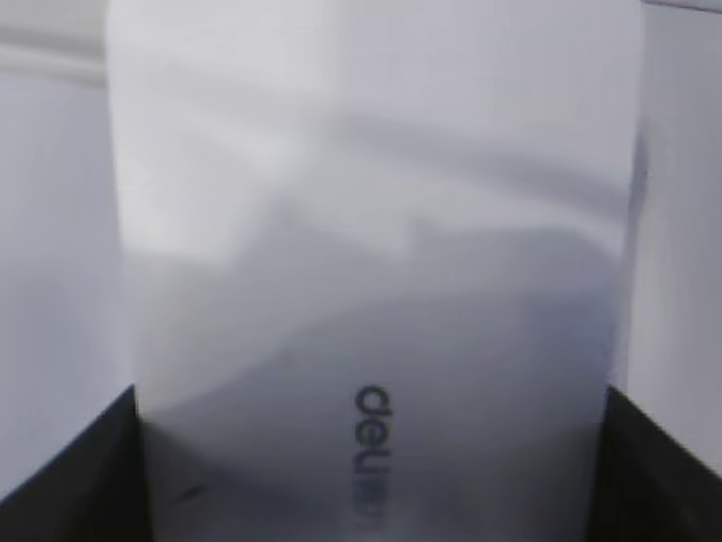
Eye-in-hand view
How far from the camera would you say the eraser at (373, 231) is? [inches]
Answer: The camera is separated from the eraser at (373, 231) by 4 inches.
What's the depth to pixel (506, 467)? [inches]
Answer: The range from the camera to pixel (506, 467) is 4 inches.
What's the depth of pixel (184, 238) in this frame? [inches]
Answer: Pixel (184, 238) lies at roughly 4 inches from the camera.
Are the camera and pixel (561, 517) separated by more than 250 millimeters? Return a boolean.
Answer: false
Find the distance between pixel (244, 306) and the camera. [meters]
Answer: Pixel (244, 306) sits 0.10 meters from the camera.
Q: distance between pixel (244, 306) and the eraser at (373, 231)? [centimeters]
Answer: The estimated distance from the eraser at (373, 231) to pixel (244, 306) is 2 centimeters.
